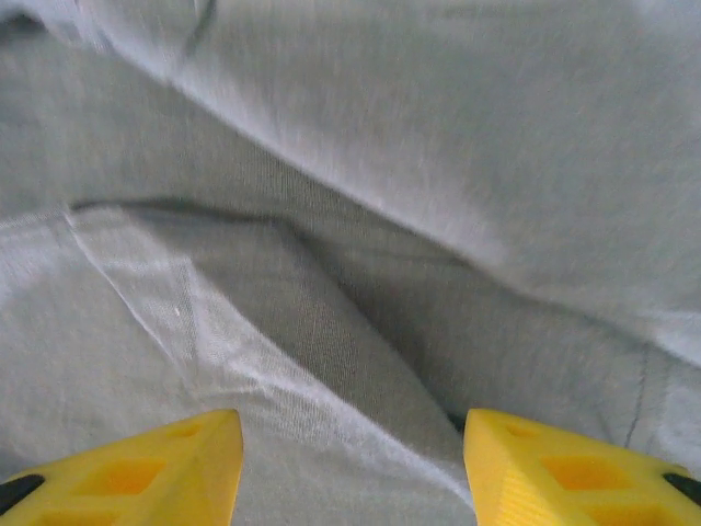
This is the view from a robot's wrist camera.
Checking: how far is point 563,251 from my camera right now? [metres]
Approx. 0.127 m

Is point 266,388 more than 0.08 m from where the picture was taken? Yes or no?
Yes

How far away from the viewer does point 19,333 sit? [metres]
Approx. 0.164 m

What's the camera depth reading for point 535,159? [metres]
Approx. 0.126 m

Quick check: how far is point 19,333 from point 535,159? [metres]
Approx. 0.194 m

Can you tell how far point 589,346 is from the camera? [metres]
Approx. 0.144 m

